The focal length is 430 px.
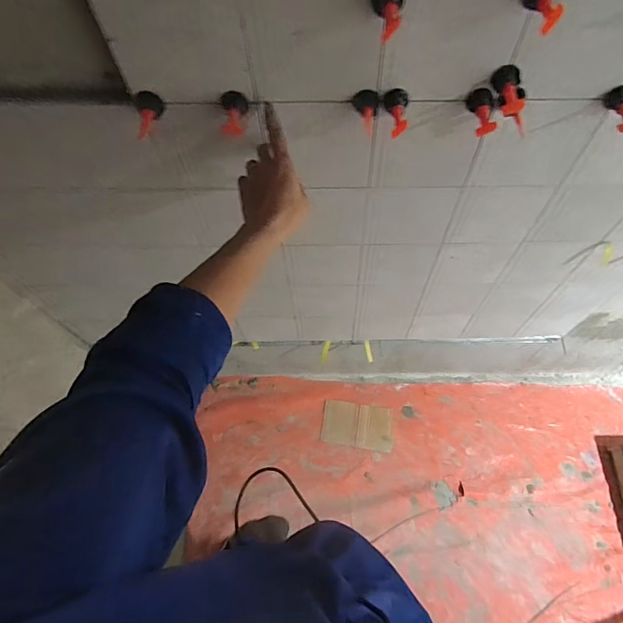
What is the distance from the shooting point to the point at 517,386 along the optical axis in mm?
1503

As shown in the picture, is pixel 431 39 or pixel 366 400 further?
pixel 366 400

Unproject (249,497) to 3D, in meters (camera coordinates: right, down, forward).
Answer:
(-0.192, 0.590, 1.350)

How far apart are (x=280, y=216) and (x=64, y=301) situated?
0.784 meters

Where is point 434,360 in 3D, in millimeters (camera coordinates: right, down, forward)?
(435, 172, 1466)

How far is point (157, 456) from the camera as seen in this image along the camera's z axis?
0.296 m

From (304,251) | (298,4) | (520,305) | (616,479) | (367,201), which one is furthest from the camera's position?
(616,479)

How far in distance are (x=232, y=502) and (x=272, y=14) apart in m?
1.341

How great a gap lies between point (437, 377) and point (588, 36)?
1.209 m

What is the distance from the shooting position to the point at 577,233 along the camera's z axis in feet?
2.533

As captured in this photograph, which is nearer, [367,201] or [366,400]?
[367,201]

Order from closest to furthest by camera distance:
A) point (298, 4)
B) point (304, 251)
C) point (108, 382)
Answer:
1. point (108, 382)
2. point (298, 4)
3. point (304, 251)

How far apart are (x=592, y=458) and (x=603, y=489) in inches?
3.95

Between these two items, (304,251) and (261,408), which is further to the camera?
(261,408)

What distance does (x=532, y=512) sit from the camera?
1324 millimetres

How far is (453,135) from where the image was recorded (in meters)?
0.578

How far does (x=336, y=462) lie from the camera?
4.669 ft

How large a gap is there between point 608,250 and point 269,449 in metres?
1.139

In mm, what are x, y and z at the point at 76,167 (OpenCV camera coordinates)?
(-525, -322, 999)

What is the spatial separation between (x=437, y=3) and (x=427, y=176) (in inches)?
9.58

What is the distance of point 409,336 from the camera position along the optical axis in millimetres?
1175

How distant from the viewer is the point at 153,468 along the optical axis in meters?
0.290

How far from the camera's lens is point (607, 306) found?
3.445 ft
